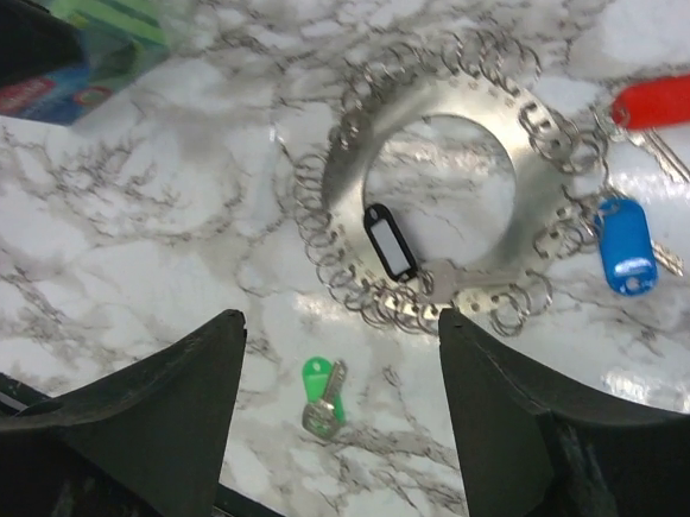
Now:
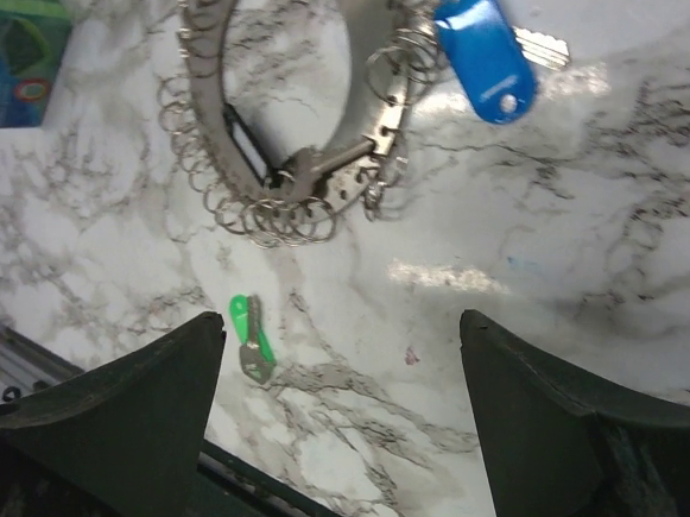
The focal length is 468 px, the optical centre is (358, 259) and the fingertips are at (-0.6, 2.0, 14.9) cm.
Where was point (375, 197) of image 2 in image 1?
[503, 315]
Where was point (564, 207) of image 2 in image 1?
[655, 360]
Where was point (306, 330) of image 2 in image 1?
[392, 401]
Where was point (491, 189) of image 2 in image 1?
[603, 335]
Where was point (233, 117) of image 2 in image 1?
[384, 215]
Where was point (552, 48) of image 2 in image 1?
[672, 260]
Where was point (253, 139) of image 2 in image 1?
[401, 239]
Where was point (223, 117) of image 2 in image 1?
[364, 208]
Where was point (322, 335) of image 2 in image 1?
[409, 408]
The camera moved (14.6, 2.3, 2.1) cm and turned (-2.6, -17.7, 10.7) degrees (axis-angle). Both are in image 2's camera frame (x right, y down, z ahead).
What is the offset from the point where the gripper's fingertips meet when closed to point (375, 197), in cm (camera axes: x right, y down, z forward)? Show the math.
In image 1: (503, 315)
Lens distortion: small
With the camera's turn undone = (503, 315) rotated by (2.6, 17.7, -10.7) degrees = (691, 254)
Parallax in x = 691 − 375 = 316 px
Pixels from centre = 691 − 358 = 333 px
Depth = (focal length × move right − pixels from centre × move ahead) / parallax = (468 × 14.6 − 333 × 2.1) / 316 = (6832.8 − 699.3) / 316 = 6133.5 / 316 = 19.4 cm
Right of the camera = (x − centre x) × depth / focal length = (375 − 358) × 19.4 / 468 = 0.7 cm
Down from the camera = (y − centre y) × depth / focal length = (197 − 259) × 19.4 / 468 = -2.6 cm
From the fingertips = (right, down, depth) − fingertips = (0.7, -2.6, 19.4) − (-0.6, 2.0, 14.9) = (1.3, -4.6, 4.5) cm
Between the fingers? no
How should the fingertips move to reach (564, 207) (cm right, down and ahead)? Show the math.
In image 1: (655, 360)
Lens distortion: small
With the camera's turn undone = (655, 360) rotated by (2.6, 17.7, -10.7) degrees = (932, 276)
Parallax in x = 932 − 564 = 368 px
Pixels from centre = 932 − 358 = 574 px
Depth = (focal length × move right − pixels from centre × move ahead) / parallax = (468 × 14.6 − 574 × 2.1) / 368 = (6832.8 − 1205.4) / 368 = 5627.4 / 368 = 15.3 cm
Right of the camera = (x − centre x) × depth / focal length = (564 − 358) × 15.3 / 468 = 6.7 cm
Down from the camera = (y − centre y) × depth / focal length = (207 − 259) × 15.3 / 468 = -1.7 cm
From the fingertips = (right, down, depth) − fingertips = (6.7, -1.7, 15.3) − (-0.6, 2.0, 14.9) = (7.3, -3.7, 0.4) cm
Between the fingers? no
